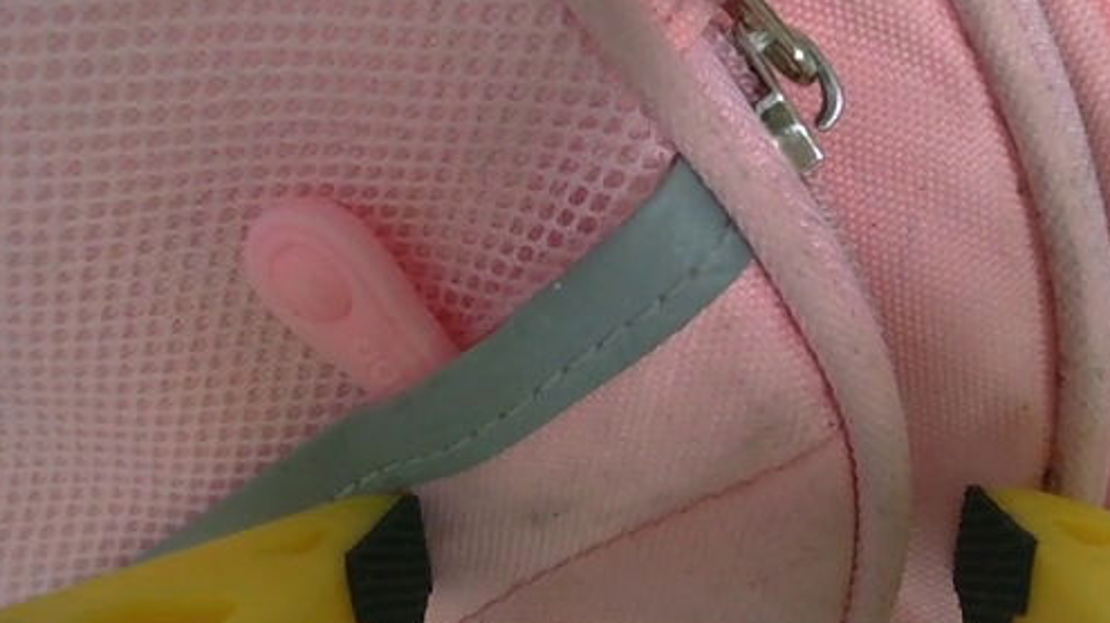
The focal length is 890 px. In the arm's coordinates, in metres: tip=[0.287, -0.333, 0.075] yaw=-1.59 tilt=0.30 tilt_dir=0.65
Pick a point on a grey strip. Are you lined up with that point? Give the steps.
Grey strip: pixel (671, 258)
Going straight down, the gripper lands at: (696, 518)
Offset right in the image ~ 0.000 m
Offset up in the image ~ 0.032 m
Image right, in the arm's axes = (cos(yaw), sin(yaw)) = (cos(-1.59), sin(-1.59)) = (-0.019, -1.000)
Image up, in the arm's axes = (-sin(yaw), cos(yaw)) = (1.000, -0.019)
Move = offset right * image right + offset up * image up = 0.000 * (-0.019, -1.000) + 0.032 * (1.000, -0.019) = (0.032, -0.001) m
New position = tip + move = (0.287, -0.333) + (0.032, -0.001) = (0.319, -0.334) m
Length of the move = sqrt(0.032**2 + (-0.001)**2) = 0.032 m
Lined up (within 0.02 m)? 0.032 >= 0.02, so no
